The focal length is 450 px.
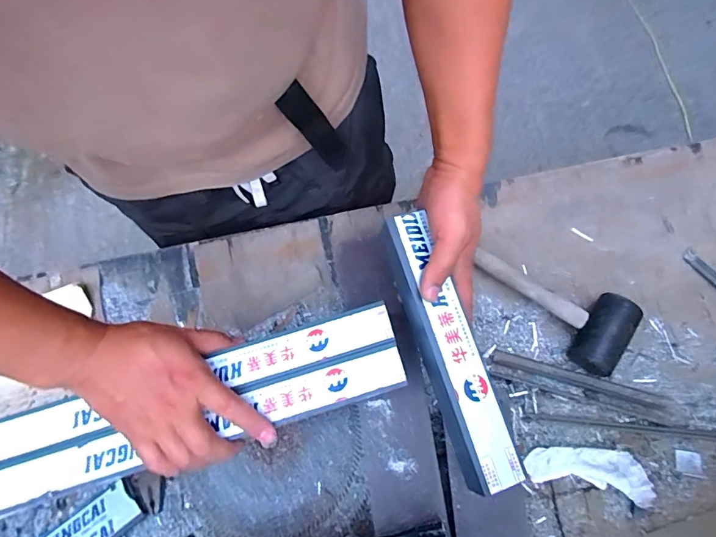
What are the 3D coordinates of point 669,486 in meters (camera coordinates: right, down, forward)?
(0.390, 0.273, 0.531)

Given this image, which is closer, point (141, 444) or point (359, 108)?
point (141, 444)

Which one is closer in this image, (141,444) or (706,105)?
(141,444)

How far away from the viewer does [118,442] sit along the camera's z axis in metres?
0.465

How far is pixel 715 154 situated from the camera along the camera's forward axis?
2.006 ft

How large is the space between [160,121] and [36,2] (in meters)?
0.117

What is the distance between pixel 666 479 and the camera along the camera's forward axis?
1.750ft

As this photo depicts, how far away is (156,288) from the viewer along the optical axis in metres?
0.675

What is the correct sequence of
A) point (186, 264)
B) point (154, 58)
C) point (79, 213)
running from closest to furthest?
point (154, 58) → point (186, 264) → point (79, 213)

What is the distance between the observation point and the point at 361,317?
0.470 meters

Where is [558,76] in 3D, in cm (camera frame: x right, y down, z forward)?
(69.0, -65.8, 147.4)

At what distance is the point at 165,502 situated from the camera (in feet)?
1.994

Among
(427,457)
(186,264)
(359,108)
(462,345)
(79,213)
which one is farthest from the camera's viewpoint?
(79,213)

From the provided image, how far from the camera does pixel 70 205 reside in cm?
154.1

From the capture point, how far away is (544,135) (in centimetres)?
140.7

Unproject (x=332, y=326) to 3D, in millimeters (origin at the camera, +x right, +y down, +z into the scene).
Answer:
(-24, 60, 471)

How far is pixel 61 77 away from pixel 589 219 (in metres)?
0.609

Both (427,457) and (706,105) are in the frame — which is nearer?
(427,457)

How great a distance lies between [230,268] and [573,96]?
1.313 metres

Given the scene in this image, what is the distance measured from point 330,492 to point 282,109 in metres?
0.465

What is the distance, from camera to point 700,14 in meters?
1.506

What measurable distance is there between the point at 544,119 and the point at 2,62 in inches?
57.58

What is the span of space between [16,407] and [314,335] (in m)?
0.451
